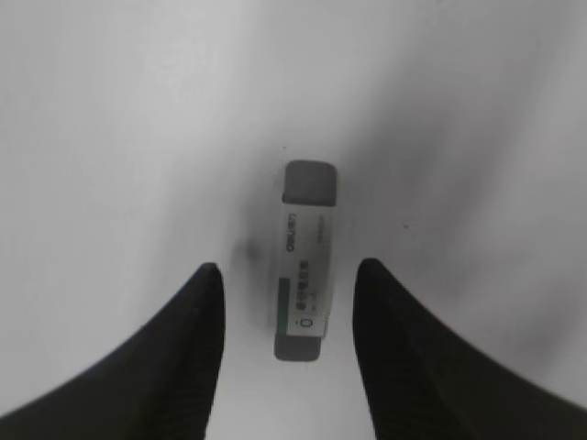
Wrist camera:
The estimated depth of the eraser at [304, 261] from the camera is 13.2 cm.
Lining my fingers up with the eraser at [304, 261] takes a sideways move of 0.4 cm right.
From the hand camera's perspective, the eraser at [304, 261] is offset from the gripper centerline by 0.3 cm up.
